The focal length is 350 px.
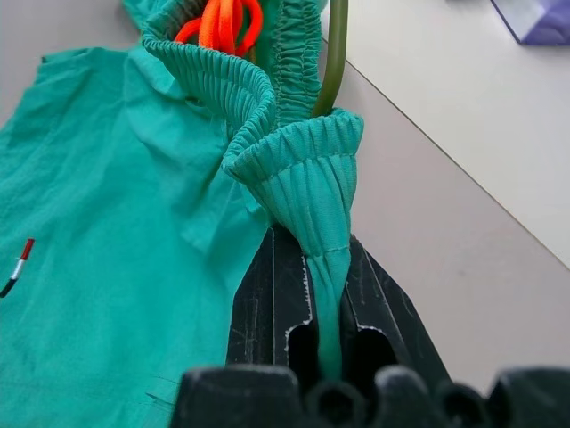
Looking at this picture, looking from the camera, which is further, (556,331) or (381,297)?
(556,331)

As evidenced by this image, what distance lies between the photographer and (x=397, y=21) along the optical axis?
37.4cm

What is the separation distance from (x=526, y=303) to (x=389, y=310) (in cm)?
24.8

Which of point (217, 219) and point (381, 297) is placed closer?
point (381, 297)

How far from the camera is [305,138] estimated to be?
68mm

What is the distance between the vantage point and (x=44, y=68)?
0.847ft

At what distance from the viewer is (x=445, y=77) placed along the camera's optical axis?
1.131 ft

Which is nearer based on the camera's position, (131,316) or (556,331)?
(131,316)

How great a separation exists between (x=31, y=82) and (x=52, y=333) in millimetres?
186

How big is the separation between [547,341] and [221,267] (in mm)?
226

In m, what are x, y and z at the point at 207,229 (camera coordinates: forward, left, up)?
(0.196, 0.042, -0.009)

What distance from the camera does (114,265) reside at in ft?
0.64

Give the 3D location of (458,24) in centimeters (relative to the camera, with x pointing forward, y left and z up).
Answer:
(39.1, -19.6, 21.1)

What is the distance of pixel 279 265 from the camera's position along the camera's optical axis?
6.6 cm

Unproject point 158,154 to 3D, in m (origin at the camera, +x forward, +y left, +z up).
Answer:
(0.217, 0.076, 0.036)

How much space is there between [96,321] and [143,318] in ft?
0.09

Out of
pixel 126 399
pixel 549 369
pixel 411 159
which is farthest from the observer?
pixel 411 159

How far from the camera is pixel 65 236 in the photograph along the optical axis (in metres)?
0.20

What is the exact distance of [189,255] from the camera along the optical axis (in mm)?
199

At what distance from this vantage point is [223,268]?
191 millimetres

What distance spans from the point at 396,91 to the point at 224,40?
23.2 centimetres

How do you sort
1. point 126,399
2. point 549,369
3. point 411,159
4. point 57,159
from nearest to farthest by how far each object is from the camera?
1. point 549,369
2. point 126,399
3. point 57,159
4. point 411,159

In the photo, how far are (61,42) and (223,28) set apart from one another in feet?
0.73
